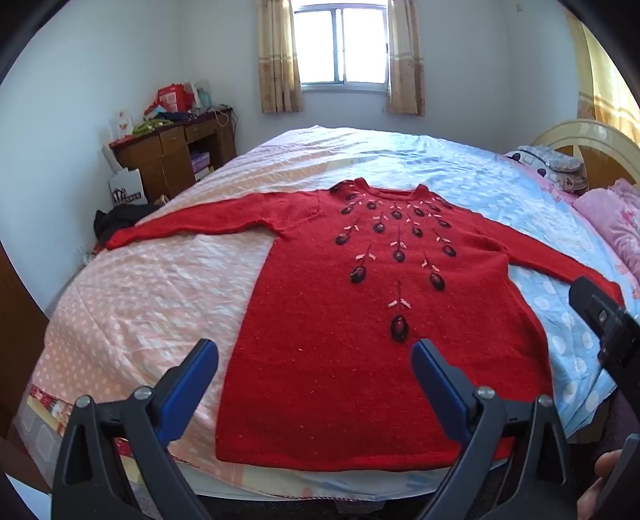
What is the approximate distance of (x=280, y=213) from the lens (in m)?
0.387

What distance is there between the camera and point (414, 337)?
0.204m

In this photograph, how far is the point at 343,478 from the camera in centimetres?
13.0

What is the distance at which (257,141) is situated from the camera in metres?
2.085

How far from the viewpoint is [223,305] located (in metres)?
0.245

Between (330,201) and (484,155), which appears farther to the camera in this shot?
(484,155)

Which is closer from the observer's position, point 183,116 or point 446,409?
point 446,409

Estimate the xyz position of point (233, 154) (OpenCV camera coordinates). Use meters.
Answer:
(-0.767, -1.147, 2.091)

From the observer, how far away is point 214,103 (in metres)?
1.855

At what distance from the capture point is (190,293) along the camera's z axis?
254mm

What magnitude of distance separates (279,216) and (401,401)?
1.025ft

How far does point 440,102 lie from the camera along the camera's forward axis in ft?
4.889

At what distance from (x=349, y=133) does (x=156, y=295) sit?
1173 mm

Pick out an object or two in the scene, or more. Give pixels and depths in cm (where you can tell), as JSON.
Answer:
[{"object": "red boxes", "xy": [172, 98], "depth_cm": 141.8}, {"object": "white paper bag", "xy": [128, 188], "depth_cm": 130.8}, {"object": "desk", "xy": [176, 156], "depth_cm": 136.9}, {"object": "red sweater", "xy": [360, 340], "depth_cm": 20.7}, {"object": "dark clothing", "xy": [120, 220], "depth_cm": 119.4}, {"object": "window", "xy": [342, 44]}]

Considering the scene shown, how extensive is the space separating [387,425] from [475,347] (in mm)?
111

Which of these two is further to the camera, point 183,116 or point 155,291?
point 183,116

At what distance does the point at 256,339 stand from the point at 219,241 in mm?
177

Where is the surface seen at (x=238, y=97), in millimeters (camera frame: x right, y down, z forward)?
(-696, -1665, 1805)
